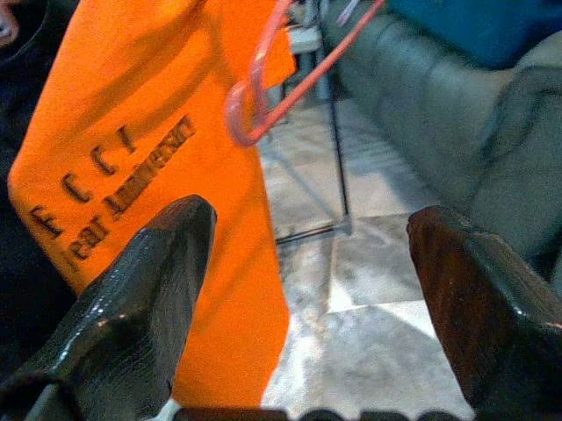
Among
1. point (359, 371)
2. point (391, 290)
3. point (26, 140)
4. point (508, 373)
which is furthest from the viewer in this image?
point (391, 290)

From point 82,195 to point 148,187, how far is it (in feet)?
0.19

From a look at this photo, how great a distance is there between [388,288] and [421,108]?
479 mm

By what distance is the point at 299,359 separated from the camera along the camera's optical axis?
31.05 inches

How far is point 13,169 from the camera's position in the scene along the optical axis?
0.24m

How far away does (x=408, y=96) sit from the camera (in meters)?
0.97

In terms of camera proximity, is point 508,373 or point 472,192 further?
point 472,192

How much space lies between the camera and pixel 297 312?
2.849ft

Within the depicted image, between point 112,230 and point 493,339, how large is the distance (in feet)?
0.98

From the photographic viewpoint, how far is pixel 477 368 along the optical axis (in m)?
0.07

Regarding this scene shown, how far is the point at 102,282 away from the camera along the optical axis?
0.06 m

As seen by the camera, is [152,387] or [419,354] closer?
[152,387]

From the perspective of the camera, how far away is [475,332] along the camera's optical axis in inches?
2.71

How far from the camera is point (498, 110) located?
2.395 ft

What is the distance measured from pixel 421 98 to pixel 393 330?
58.7cm

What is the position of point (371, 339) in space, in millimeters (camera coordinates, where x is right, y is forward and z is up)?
(200, 803, -305)

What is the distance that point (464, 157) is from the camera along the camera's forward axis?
82.9cm

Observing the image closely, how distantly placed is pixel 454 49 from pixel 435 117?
0.558 feet

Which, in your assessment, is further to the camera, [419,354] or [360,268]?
[360,268]

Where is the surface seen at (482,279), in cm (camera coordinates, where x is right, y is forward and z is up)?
(3.8, 6.7, -1.4)

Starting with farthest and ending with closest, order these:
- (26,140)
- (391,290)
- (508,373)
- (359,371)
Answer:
1. (391,290)
2. (359,371)
3. (26,140)
4. (508,373)

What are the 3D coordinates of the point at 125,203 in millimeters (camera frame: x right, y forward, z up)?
(-137, 304, 3)

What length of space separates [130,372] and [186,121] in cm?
31.2
